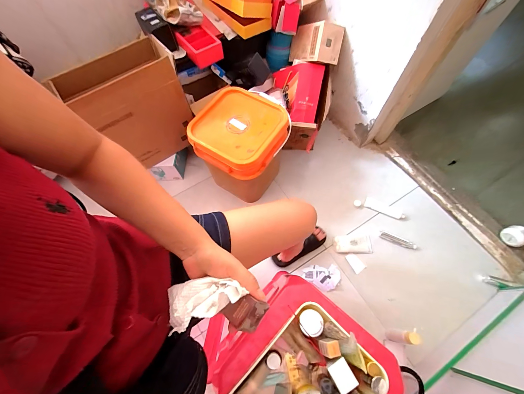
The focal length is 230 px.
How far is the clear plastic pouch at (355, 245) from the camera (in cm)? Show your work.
Endpoints: (334, 244), (371, 244)
True size: about 16.1 cm
Size in pixels = 371 - 334 = 37 px
Depth = focal length * true size / size in pixels = 230 * 16.1 / 37 = 100.1 cm
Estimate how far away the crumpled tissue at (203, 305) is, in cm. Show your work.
Endpoints: (170, 332), (248, 292)
True size: about 11.4 cm
Size in pixels = sqrt((248 - 170)^2 + (332 - 292)^2) = 88 px
Depth = focal length * true size / size in pixels = 230 * 11.4 / 88 = 29.8 cm
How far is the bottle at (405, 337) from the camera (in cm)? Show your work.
Endpoints: (385, 337), (420, 337)
True size: about 11.9 cm
Size in pixels = 420 - 385 = 35 px
Depth = focal length * true size / size in pixels = 230 * 11.9 / 35 = 78.2 cm
